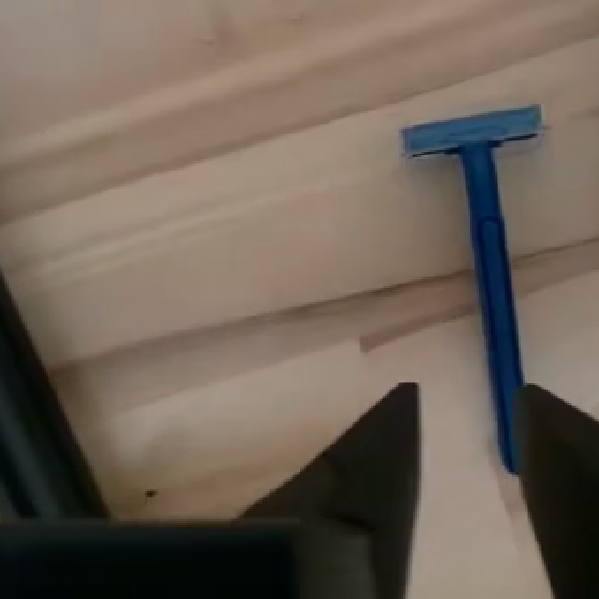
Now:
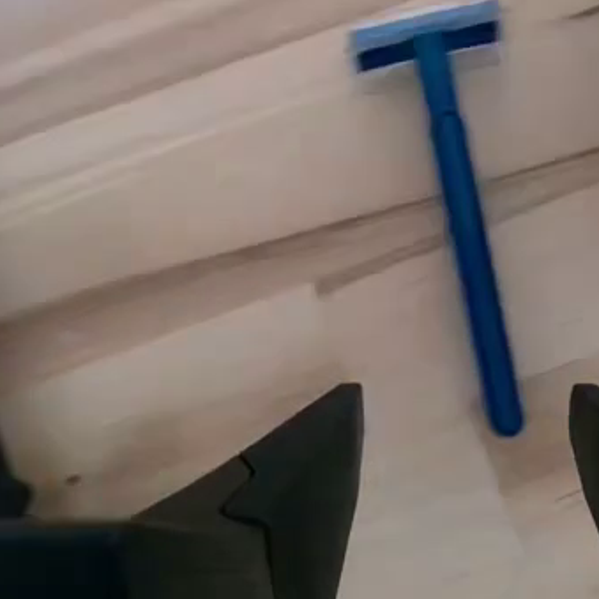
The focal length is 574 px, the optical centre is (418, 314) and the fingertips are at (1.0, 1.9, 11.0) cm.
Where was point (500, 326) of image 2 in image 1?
[519, 379]
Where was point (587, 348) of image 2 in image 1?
[587, 401]
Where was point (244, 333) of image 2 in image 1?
[296, 379]
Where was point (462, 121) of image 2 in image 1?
[501, 218]
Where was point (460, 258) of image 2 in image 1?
[489, 324]
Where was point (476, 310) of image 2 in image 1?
[499, 366]
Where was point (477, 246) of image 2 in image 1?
[505, 314]
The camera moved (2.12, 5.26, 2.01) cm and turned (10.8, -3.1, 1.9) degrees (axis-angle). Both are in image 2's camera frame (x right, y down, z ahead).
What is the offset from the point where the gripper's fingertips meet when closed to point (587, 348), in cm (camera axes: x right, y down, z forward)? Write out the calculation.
Match in image 1: (587, 401)
Lens distortion: small
Without the rotation = (587, 401) rotated by (-10.8, 3.1, -1.9) degrees = (635, 512)
Shift in y = 512 - 348 = 164 px
Pixels from centre = 512 - 314 = 198 px
Depth = (focal length × move down - pixels from centre × move ahead) / shift = (574 × 5.26 - 198 × 2.01) / 164 = (3019.24 - 397.98) / 164 = 2621.26 / 164 = 16.0 cm
Right of the camera = (x - centre x) × depth / focal length = (587 - 418) × 16.0 / 574 = 4.7 cm
Down from the camera = (y - centre y) × depth / focal length = (348 - 314) × 16.0 / 574 = 0.9 cm
From the fingertips = (right, down, depth) - fingertips = (4.7, 0.9, 16.0) - (1.0, 1.9, 11.0) = (3.7, -1.0, 5.0) cm
If I closed now, would that point be between the fingertips? no
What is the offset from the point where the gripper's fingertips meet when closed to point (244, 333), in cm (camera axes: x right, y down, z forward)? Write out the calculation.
Match in image 1: (296, 379)
Lens distortion: small
Without the rotation = (296, 379) rotated by (-10.8, 3.1, -1.9) degrees = (328, 495)
Shift in y = 495 - 333 = 162 px
Pixels from centre = 495 - 314 = 181 px
Depth = (focal length × move down - pixels from centre × move ahead) / shift = (574 × 5.26 - 181 × 2.01) / 162 = (3019.24 - 363.81) / 162 = 2655.43 / 162 = 16.4 cm
Right of the camera = (x - centre x) × depth / focal length = (244 - 418) × 16.4 / 574 = -5.0 cm
Down from the camera = (y - centre y) × depth / focal length = (333 - 314) × 16.4 / 574 = 0.5 cm
From the fingertips = (right, down, depth) - fingertips = (-5.0, 0.5, 16.4) - (1.0, 1.9, 11.0) = (-6.0, -1.4, 5.4) cm
If I closed now, would that point be between the fingertips? no
